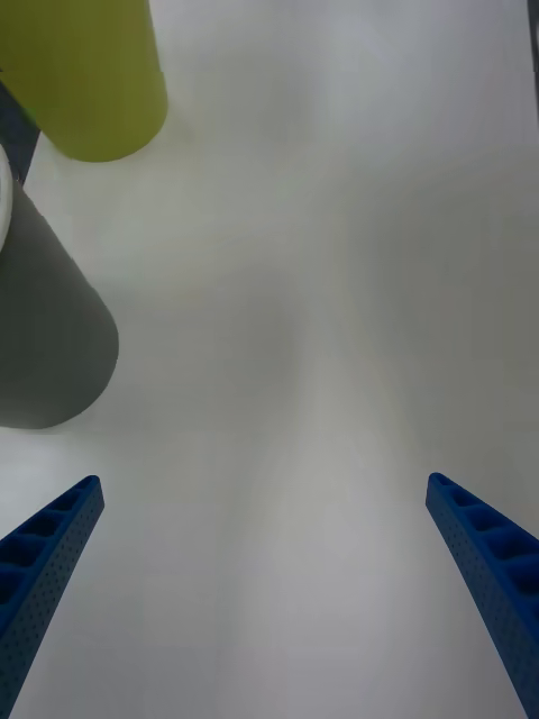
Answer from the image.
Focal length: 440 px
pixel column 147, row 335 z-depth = 46.7 cm.
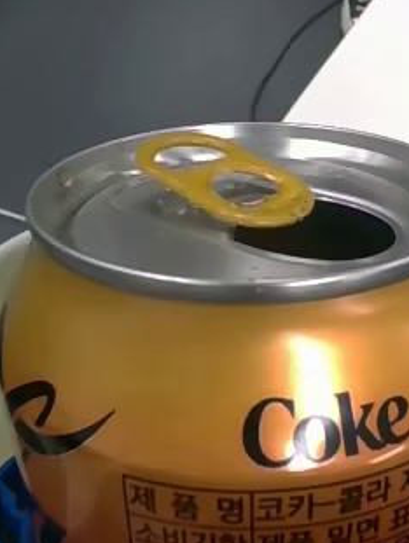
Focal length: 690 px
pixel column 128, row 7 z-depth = 150.4 cm.
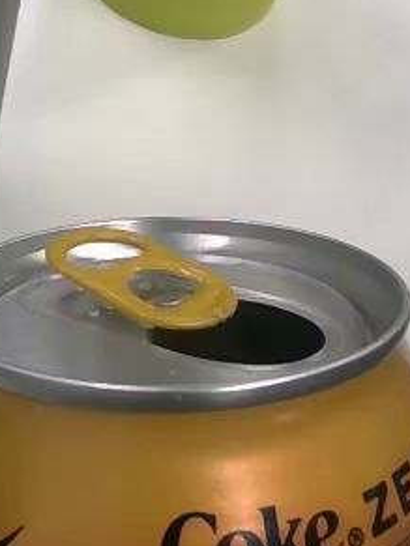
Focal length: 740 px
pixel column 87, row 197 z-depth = 45.5 cm.
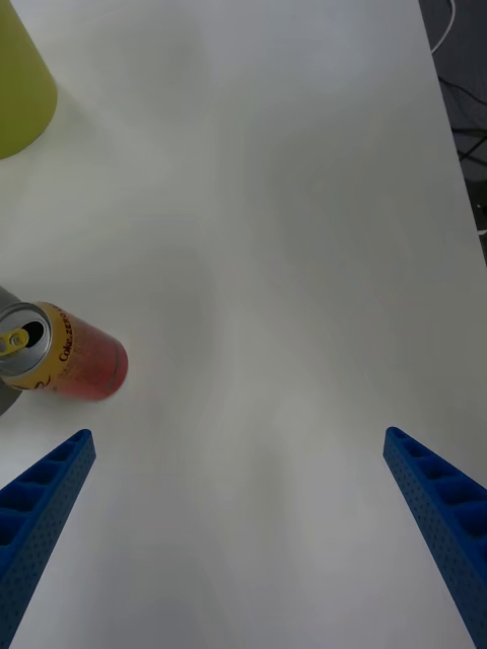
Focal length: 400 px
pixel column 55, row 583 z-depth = 35.1 cm.
